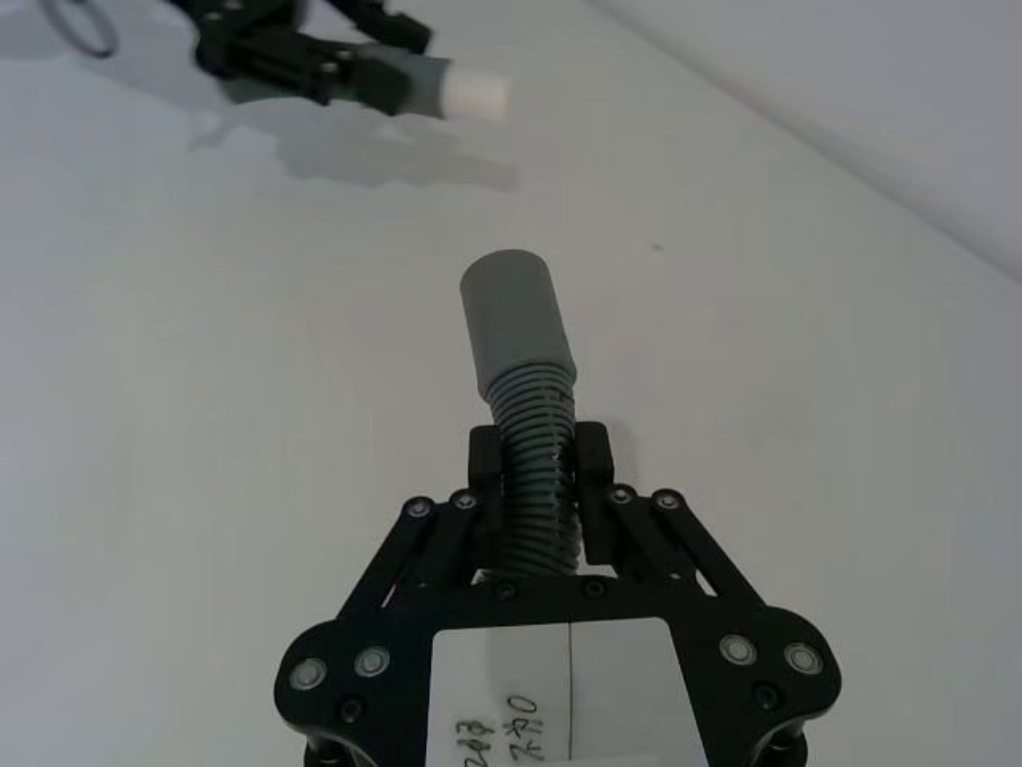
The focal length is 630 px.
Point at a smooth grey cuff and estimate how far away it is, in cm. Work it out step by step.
Location: (514, 328)
Endpoints: (468, 330), (559, 312)
Size in pixels = √((559 - 468)² + (330 - 312)²) = 93 px
Physical size ≈ 2.7 cm
Depth = focal length · physical size / size in pixels = 630 · 2.7 / 93 = 18.3 cm
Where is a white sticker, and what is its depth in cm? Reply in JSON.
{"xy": [567, 695], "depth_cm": 9.9}
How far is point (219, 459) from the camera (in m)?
0.237
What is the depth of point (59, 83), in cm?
36.6
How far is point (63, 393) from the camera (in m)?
0.252
